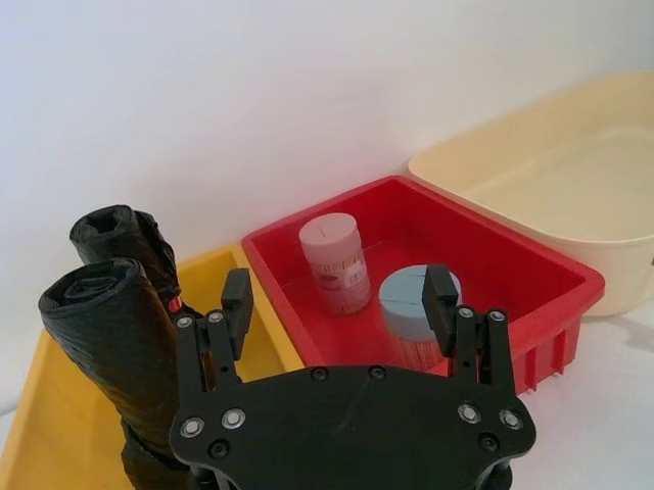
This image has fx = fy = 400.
Which of the spot at pixel (643, 355) and the spot at pixel (192, 21) is at the front, depth-wise?
1: the spot at pixel (192, 21)
2: the spot at pixel (643, 355)
2: the spot at pixel (643, 355)

At what distance from the camera does the spot at pixel (104, 26) appear?
1: 292 mm
2: 139 mm
1: 292 mm

Find the distance between the spot at pixel (520, 140) and the spot at pixel (294, 196).
1: 201 mm
2: 326 mm
3: 529 mm
4: 857 mm
2: 326 mm

Depth estimate for the spot at pixel (294, 196), please.
1: 417 mm
2: 262 mm
1: 417 mm

